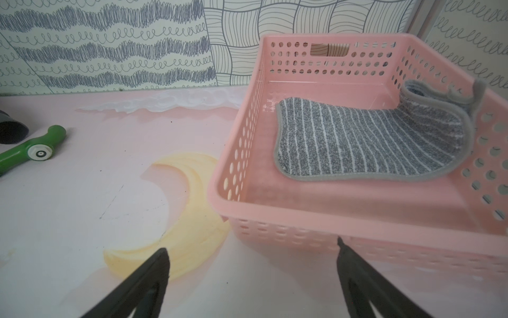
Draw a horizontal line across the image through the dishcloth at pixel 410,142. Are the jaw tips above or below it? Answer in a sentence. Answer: The jaw tips appear below the dishcloth at pixel 410,142 in the image.
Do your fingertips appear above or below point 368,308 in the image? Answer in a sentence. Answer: The fingertips appear above point 368,308 in the image.
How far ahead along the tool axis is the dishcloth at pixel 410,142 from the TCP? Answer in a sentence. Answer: For the fingertips to be even with the dishcloth at pixel 410,142, the arm must advance 14.4 centimetres.
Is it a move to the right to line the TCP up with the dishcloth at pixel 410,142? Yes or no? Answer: Yes
